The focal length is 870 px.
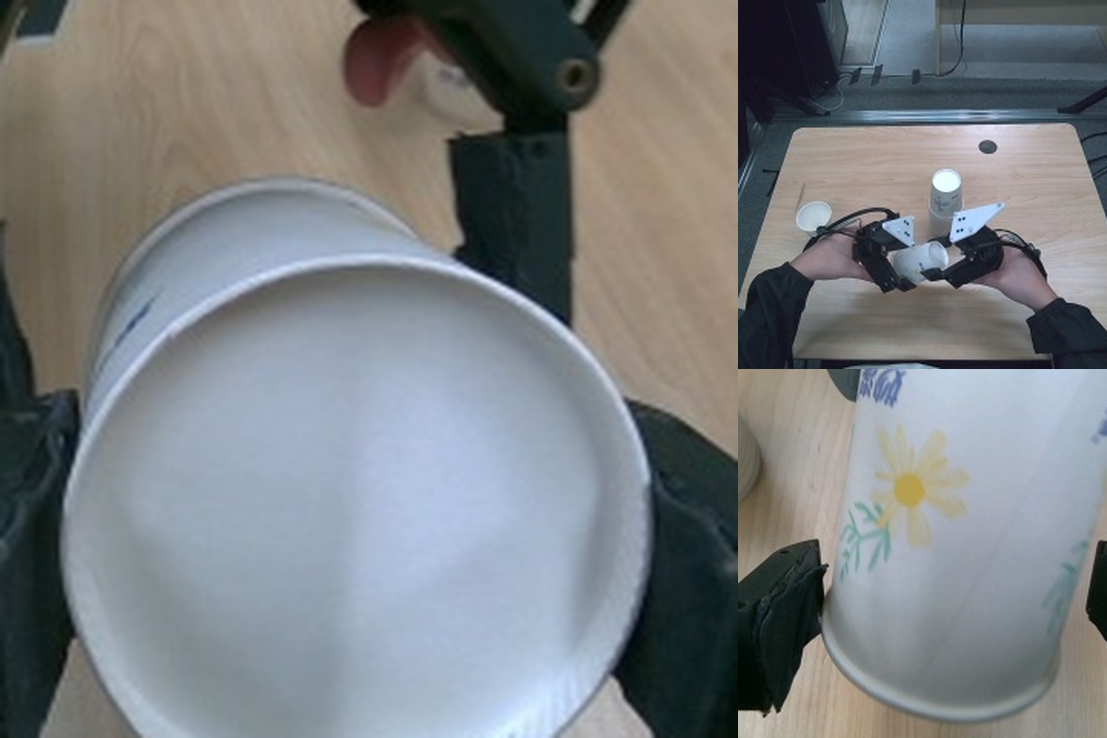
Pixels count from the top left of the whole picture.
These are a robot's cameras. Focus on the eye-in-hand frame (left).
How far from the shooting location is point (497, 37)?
13.2 centimetres

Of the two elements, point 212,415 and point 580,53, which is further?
point 580,53

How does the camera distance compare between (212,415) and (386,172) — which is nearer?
(212,415)

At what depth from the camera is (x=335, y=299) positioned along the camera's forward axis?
78 millimetres

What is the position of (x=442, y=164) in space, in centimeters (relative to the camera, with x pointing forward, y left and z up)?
(33.3, -2.6, 7.6)

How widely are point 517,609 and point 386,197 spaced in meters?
0.252

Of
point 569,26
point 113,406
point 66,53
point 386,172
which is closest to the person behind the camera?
point 113,406

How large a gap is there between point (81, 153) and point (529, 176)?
0.855 ft

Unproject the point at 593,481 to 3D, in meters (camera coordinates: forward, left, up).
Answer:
(0.085, -0.021, -0.011)

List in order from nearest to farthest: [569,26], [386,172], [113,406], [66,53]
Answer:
1. [113,406]
2. [569,26]
3. [386,172]
4. [66,53]

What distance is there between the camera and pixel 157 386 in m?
0.077

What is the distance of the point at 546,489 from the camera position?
0.084 metres

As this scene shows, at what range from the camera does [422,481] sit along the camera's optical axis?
82 millimetres

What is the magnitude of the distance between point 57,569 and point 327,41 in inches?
13.85

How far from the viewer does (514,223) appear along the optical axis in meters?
0.141

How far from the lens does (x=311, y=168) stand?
33.4cm

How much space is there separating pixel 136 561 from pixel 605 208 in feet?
0.878

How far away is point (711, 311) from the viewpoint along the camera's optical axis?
284 mm

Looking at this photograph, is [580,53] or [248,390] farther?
[580,53]

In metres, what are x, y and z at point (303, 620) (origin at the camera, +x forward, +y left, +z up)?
(0.082, 0.006, -0.024)

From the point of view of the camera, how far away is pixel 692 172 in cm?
32.5

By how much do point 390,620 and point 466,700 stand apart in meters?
0.011
